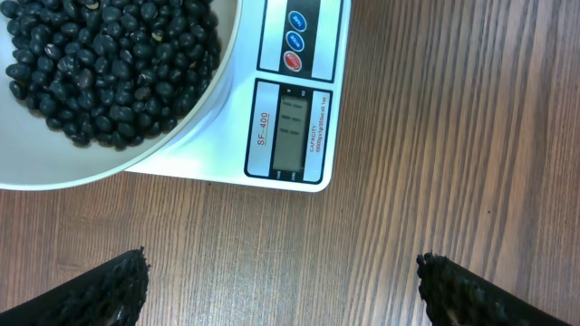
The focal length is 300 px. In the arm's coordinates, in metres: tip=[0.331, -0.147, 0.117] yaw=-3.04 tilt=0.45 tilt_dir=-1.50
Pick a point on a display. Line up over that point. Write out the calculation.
Display: at (290, 127)
Spot straight below the gripper: (287, 208)
Gap right in the picture ~ 0.001 m
Gap up in the picture ~ 0.058 m
Picture right, in the arm's axes = (cos(yaw), sin(yaw)) = (cos(-3.04), sin(-3.04)) = (-0.995, -0.101)
Picture up, in the arm's axes = (-sin(yaw), cos(yaw)) = (0.101, -0.995)
Move = gap right * picture right + gap up * picture up = 0.001 * (-0.995, -0.101) + 0.058 * (0.101, -0.995) = (0.005, -0.058) m
Target = tip + move = (0.331, -0.147) + (0.005, -0.058) = (0.336, -0.205) m
Length of the move = sqrt(0.005**2 + (-0.058)**2) = 0.058 m
Lined up to begin with (within 0.02 m)? 0.058 >= 0.02, so no
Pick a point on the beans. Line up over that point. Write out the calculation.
Beans: at (110, 62)
Spot straight below the gripper: (287, 208)
Gap right in the picture ~ -0.101 m
Gap up in the picture ~ 0.090 m
Picture right, in the arm's axes = (cos(yaw), sin(yaw)) = (cos(-3.04), sin(-3.04)) = (-0.995, -0.101)
Picture up, in the arm's axes = (-sin(yaw), cos(yaw)) = (0.101, -0.995)
Move = gap right * picture right + gap up * picture up = -0.101 * (-0.995, -0.101) + 0.090 * (0.101, -0.995) = (0.110, -0.079) m
Target = tip + move = (0.331, -0.147) + (0.110, -0.079) = (0.441, -0.226) m
Length of the move = sqrt(0.110**2 + (-0.079)**2) = 0.135 m
Lined up to begin with (within 0.02 m)? 0.135 >= 0.02, so no
